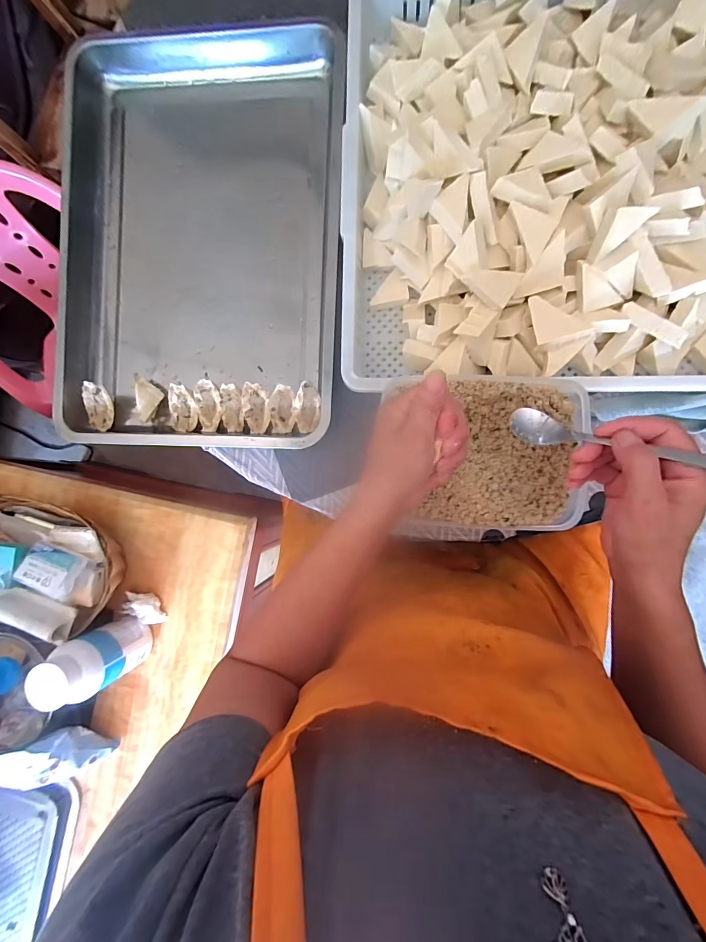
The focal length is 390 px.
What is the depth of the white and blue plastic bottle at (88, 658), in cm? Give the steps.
Edge pixels: (25, 696), (153, 635)
True size: about 20.1 cm
Size in the image = sqrt((153 - 25)^2 + (696 - 635)^2) = 142 px
Distance = focal length * true size / size in the image = 390 * 20.1 / 142 = 55.2 cm
